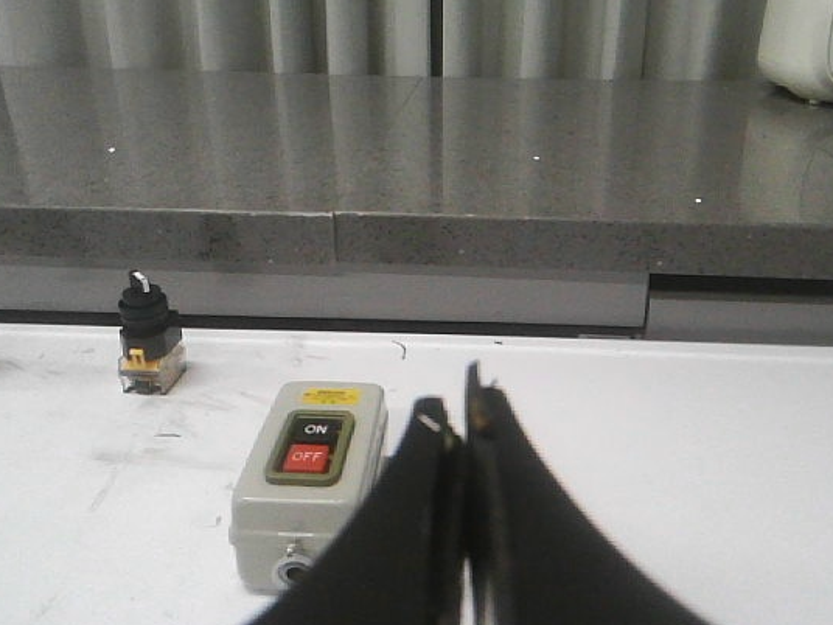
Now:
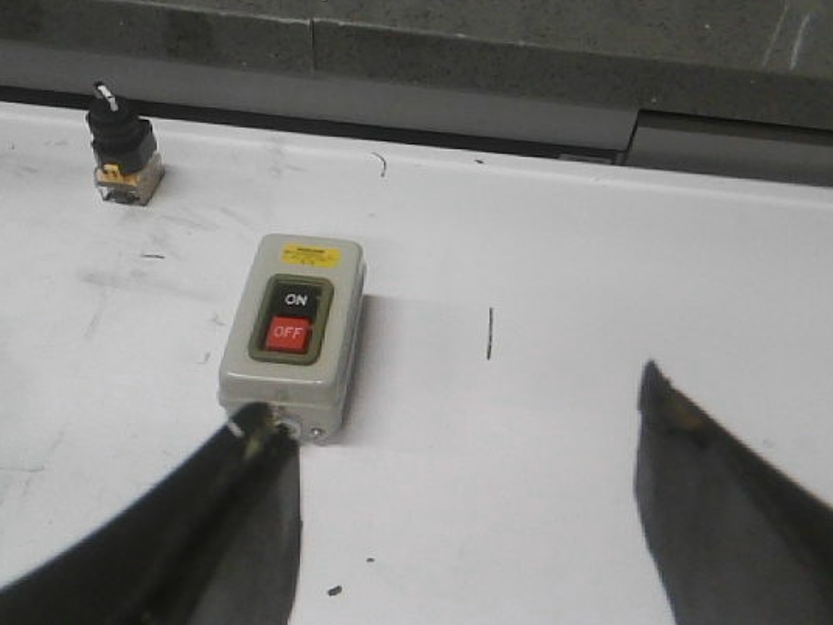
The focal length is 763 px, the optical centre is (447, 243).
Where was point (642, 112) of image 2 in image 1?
[652, 279]
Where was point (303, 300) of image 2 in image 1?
[323, 430]
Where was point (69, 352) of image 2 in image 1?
[71, 523]
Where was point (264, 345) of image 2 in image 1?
[283, 468]
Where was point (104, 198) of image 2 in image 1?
[126, 390]
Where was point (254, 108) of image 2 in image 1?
[277, 311]
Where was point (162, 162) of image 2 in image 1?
[185, 358]
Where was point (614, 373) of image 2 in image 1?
[668, 516]
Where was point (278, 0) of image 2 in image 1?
[303, 203]
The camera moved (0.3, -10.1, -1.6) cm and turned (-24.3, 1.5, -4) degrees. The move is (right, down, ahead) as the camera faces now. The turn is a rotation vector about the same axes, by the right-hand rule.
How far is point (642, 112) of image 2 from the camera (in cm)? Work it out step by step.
Same point in image 1: (652, 279)
Lens distortion: small
With the camera's turn undone = (652, 279) rotated by (24.3, -1.5, 4) degrees = (653, -43)
Shift in y = -43 - 112 = -155 px
Pixels from centre = -43 - 243 = -286 px
Depth = (focal length * move down - pixels from centre * move ahead) / shift = (763 * (-10.1) - (-286) * (-1.6)) / (-155) = (-7706.3 - 457.6) / (-155) = -8163.9 / (-155) = 52.7 cm
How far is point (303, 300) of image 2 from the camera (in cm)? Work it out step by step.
Same point in image 1: (323, 430)
Lens distortion: small
With the camera's turn undone = (323, 430) rotated by (24.3, -1.5, 4) degrees = (302, 92)
Shift in y = 92 - 300 = -208 px
Pixels from centre = 92 - 243 = -151 px
Depth = (focal length * move down - pixels from centre * move ahead) / shift = (763 * (-10.1) - (-151) * (-1.6)) / (-208) = (-7706.3 - 241.6) / (-208) = -7947.9 / (-208) = 38.2 cm
